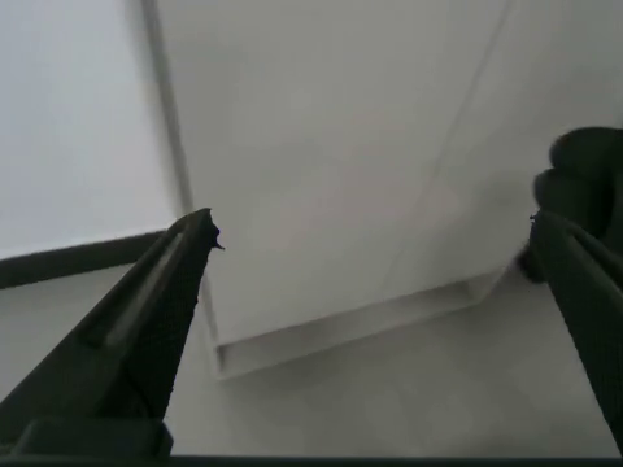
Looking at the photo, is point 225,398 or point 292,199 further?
point 225,398

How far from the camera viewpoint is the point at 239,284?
0.41 meters

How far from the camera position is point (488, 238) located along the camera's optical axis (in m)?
0.55

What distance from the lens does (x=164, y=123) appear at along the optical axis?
0.27 meters

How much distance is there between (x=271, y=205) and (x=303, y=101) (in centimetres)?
9.2

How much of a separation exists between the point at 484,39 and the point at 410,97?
70mm

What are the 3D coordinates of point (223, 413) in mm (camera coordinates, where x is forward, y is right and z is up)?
(640, -130, -269)

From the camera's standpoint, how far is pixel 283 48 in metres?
0.26

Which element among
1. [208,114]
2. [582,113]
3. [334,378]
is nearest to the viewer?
[208,114]

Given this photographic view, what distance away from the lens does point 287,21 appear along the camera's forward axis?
0.25 meters

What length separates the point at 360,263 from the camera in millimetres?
468

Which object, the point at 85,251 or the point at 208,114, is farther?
the point at 85,251

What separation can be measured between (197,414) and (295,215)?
0.42 m

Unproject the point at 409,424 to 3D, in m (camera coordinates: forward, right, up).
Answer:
(0.649, 0.153, -0.299)

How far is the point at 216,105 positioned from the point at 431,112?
0.18 meters

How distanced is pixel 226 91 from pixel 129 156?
34.1 centimetres

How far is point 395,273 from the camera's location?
51.6 cm

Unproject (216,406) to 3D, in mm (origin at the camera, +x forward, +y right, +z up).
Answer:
(646, -143, -261)

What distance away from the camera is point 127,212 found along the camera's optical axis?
618 mm

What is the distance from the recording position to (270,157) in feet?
1.03

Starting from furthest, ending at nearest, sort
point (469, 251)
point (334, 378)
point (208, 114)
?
point (334, 378), point (469, 251), point (208, 114)

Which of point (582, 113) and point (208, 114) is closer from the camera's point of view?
point (208, 114)

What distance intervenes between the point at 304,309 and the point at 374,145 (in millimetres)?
225
